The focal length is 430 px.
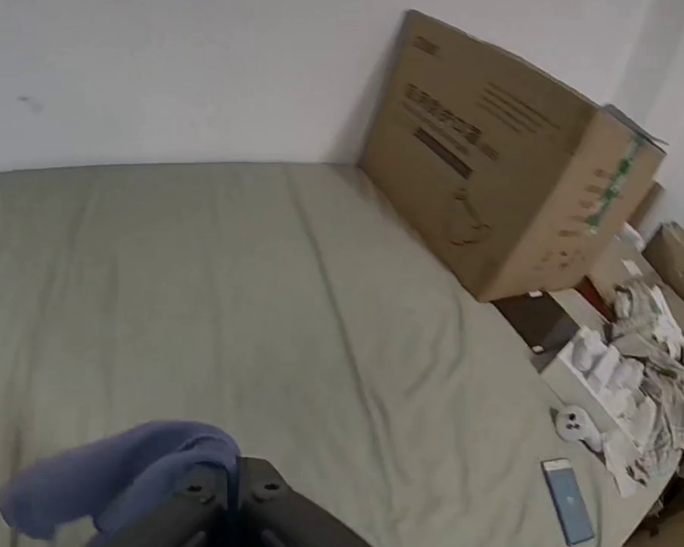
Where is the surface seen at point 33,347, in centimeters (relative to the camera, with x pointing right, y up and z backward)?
(-42.9, -10.7, -49.0)

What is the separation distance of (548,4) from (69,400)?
1744 millimetres

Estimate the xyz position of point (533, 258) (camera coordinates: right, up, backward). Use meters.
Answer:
(0.447, 0.037, -0.950)

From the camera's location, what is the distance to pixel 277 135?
1.121 meters

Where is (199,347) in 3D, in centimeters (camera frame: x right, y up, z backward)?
(-20.8, -11.2, -60.7)

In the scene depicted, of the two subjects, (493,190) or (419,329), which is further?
(493,190)

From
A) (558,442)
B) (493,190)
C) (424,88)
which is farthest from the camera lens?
(424,88)

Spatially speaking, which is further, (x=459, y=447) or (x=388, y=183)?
(x=388, y=183)

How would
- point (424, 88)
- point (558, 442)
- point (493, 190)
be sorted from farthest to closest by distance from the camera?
point (424, 88) → point (493, 190) → point (558, 442)

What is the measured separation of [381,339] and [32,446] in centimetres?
57.7

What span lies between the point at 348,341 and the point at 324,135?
69.9 centimetres

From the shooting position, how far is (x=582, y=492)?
0.659m

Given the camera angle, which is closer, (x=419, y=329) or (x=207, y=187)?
(x=419, y=329)

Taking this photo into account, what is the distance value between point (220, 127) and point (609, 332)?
1207mm

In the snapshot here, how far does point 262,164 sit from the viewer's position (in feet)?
3.696

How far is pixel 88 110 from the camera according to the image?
802mm

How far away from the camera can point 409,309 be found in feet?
2.813

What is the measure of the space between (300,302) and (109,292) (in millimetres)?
331

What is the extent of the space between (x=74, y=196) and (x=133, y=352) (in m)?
0.437

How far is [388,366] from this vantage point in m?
0.720

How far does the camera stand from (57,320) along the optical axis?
0.540 metres

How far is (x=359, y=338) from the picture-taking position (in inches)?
29.23

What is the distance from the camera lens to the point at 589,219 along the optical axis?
966 mm
